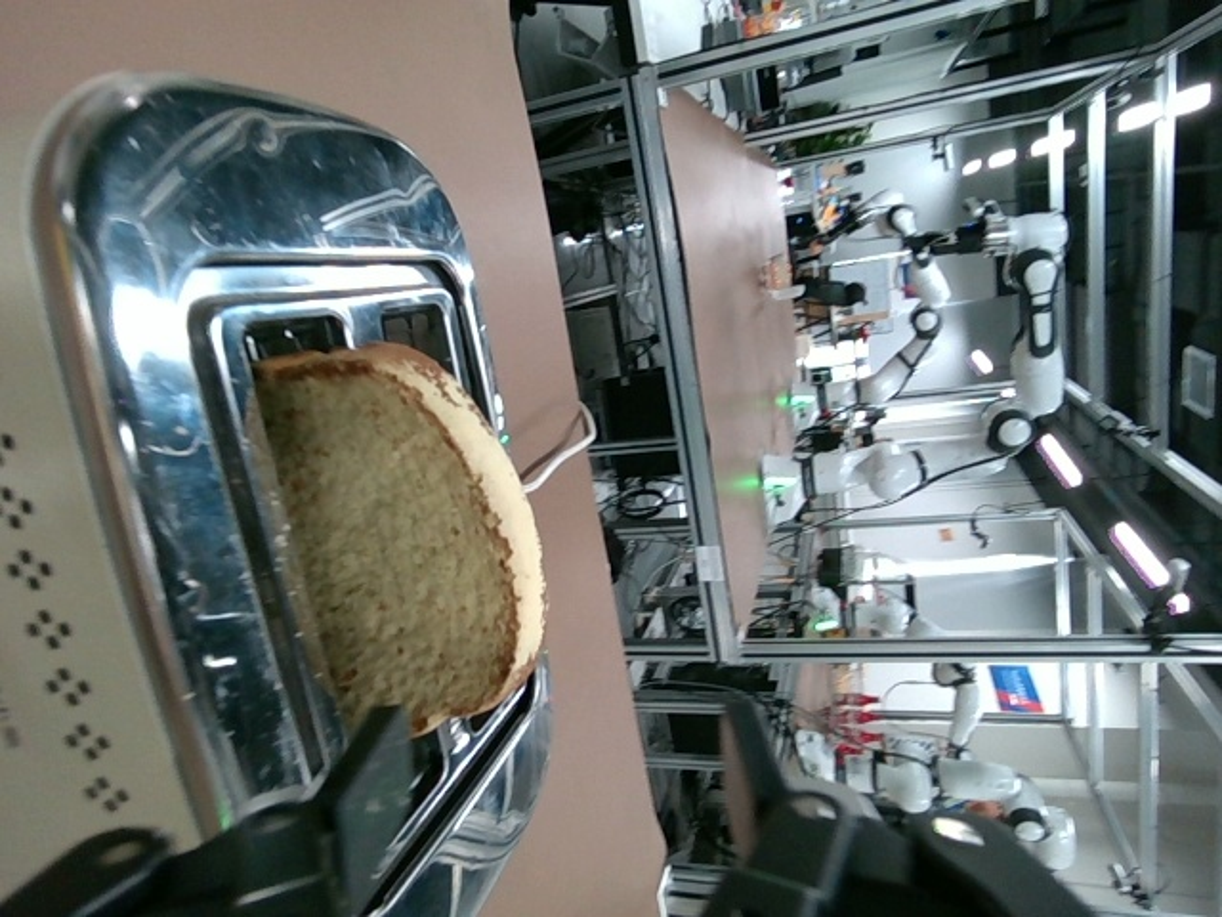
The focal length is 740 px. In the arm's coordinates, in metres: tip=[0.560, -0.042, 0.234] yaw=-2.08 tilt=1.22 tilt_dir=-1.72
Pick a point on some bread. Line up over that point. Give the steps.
Bread: at (392, 535)
Where the gripper would land: (347, 720)
Offset right in the image ≈ -0.008 m (measured in the arm's xy plane; from this camera angle, the point appears right of the landing spot)
Offset up in the image ≈ 0.045 m
Image right, in the arm's axes = (cos(yaw), sin(yaw)) = (cos(-2.08), sin(-2.08)) = (-0.487, -0.873)
Image up, in the arm's axes = (-sin(yaw), cos(yaw)) = (0.873, -0.487)
Move = offset right * image right + offset up * image up = -0.008 * (-0.487, -0.873) + 0.045 * (0.873, -0.487) = (0.043, -0.015) m
New position = tip + move = (0.560, -0.042) + (0.043, -0.015) = (0.603, -0.057) m
Distance to move = sqrt(0.043^2 + (-0.015)^2) = 0.046 m
Lined up before moving (within 0.02 m)? 0.046 >= 0.02, so no
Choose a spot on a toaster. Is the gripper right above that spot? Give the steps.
Toaster: at (172, 383)
Where the gripper would land: (347, 720)
Offset right in the image ≈ -0.060 m
Offset up in the image ≈ 0.071 m
Image right, in the arm's axes = (cos(yaw), sin(yaw)) = (cos(-2.08), sin(-2.08)) = (-0.487, -0.873)
Image up, in the arm's axes = (-sin(yaw), cos(yaw)) = (0.873, -0.487)
Move = offset right * image right + offset up * image up = -0.060 * (-0.487, -0.873) + 0.071 * (0.873, -0.487) = (0.091, 0.018) m
New position = tip + move = (0.560, -0.042) + (0.091, 0.018) = (0.651, -0.024) m
Distance to move = sqrt(0.091^2 + 0.018^2) = 0.093 m
Lined up (within 0.02 m)? 0.093 >= 0.02, so no
